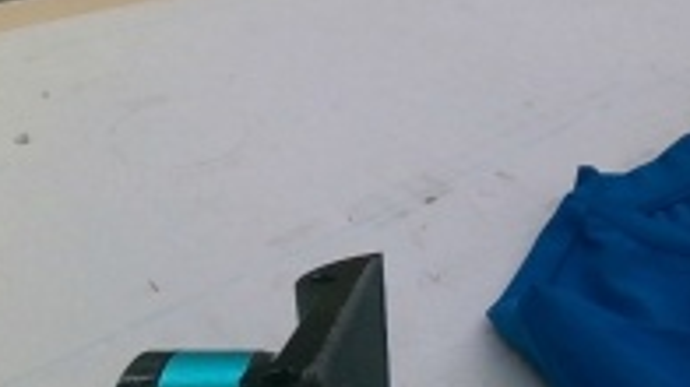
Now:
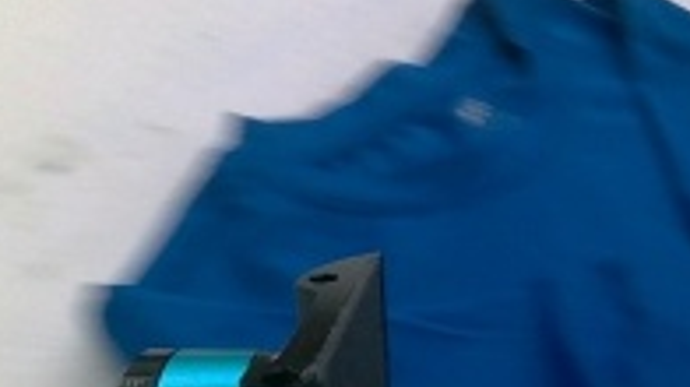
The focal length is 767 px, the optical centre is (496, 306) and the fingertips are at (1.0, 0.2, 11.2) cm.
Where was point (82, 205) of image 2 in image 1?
[455, 230]
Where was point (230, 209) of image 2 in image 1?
[581, 241]
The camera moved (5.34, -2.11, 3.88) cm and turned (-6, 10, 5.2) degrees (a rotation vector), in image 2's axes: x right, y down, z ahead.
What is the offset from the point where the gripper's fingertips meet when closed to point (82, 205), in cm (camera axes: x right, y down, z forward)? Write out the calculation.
In image 1: (455, 230)
Lens distortion: small
Corrected for the turn = (455, 230) rotated by (6, -10, -5.2) degrees = (305, 155)
Shift in x = 305 − 82 = 223 px
Pixels from centre = 305 − 496 = -191 px
Depth = (focal length × move right − pixels from centre × move ahead) / shift = (767 × 5.34 − (-191) × 3.88) / 223 = (4095.78 − (-741.08)) / 223 = 4836.86 / 223 = 21.7 cm
Right of the camera = (x − centre x) × depth / focal length = (82 − 496) × 21.7 / 767 = -11.7 cm
Down from the camera = (y − centre y) × depth / focal length = (205 − 306) × 21.7 / 767 = -2.9 cm
Offset = (right, down, depth) − fingertips = (-11.7, -2.9, 21.7) − (1.0, 0.2, 11.2) = (-12.7, -3.1, 10.5) cm
Between the fingers? no
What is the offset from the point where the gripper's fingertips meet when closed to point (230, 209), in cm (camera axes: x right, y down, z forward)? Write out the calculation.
In image 1: (581, 241)
Lens distortion: small
Corrected for the turn = (581, 241) rotated by (6, -10, -5.2) degrees = (437, 158)
Shift in x = 437 − 230 = 207 px
Pixels from centre = 437 − 496 = -59 px
Depth = (focal length × move right − pixels from centre × move ahead) / shift = (767 × 5.34 − (-59) × 3.88) / 207 = (4095.78 − (-228.92)) / 207 = 4324.7 / 207 = 20.9 cm
Right of the camera = (x − centre x) × depth / focal length = (230 − 496) × 20.9 / 767 = -7.2 cm
Down from the camera = (y − centre y) × depth / focal length = (209 − 306) × 20.9 / 767 = -2.6 cm
Offset = (right, down, depth) − fingertips = (-7.2, -2.6, 20.9) − (1.0, 0.2, 11.2) = (-8.2, -2.8, 9.7) cm
Between the fingers? no
